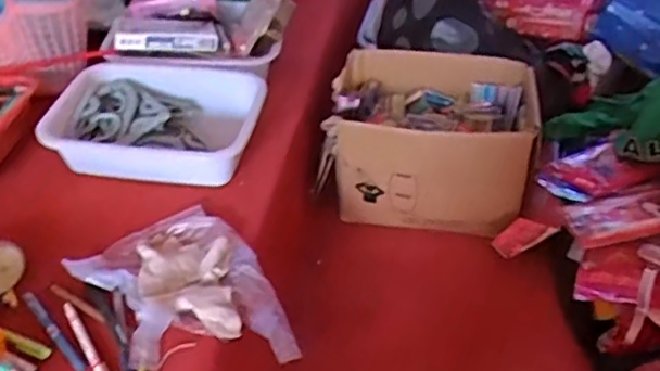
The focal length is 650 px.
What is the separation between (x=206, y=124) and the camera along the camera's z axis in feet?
3.343

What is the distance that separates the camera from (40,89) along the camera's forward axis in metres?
1.048

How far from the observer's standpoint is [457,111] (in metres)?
1.109

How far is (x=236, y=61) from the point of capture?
3.469 feet

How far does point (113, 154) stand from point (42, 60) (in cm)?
26.1

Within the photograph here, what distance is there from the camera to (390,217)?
3.557ft

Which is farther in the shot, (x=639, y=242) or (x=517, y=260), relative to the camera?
(x=517, y=260)

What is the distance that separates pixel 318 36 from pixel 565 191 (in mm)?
622

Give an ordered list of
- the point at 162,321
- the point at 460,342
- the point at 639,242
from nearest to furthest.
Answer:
1. the point at 162,321
2. the point at 639,242
3. the point at 460,342

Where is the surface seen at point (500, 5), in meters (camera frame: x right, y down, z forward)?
(0.389, -0.409, 1.487)

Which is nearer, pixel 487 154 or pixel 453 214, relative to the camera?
pixel 487 154

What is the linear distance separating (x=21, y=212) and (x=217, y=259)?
34.1 centimetres

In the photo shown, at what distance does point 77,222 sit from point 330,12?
2.450ft

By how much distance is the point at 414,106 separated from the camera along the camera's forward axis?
112.1 cm

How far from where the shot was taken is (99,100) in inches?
38.96

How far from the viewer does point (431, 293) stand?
1.037m

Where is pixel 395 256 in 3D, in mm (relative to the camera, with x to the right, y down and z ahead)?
(108, 117, 1070)

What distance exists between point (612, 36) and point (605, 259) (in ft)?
1.902

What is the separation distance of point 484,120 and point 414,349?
1.257 feet

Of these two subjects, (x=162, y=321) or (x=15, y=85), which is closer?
(x=162, y=321)

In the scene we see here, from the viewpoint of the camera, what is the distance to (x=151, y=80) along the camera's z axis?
104.2cm

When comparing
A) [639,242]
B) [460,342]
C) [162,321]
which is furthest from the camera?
[460,342]

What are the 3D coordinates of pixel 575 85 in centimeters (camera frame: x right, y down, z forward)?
(49.9, -20.4, 132.6)
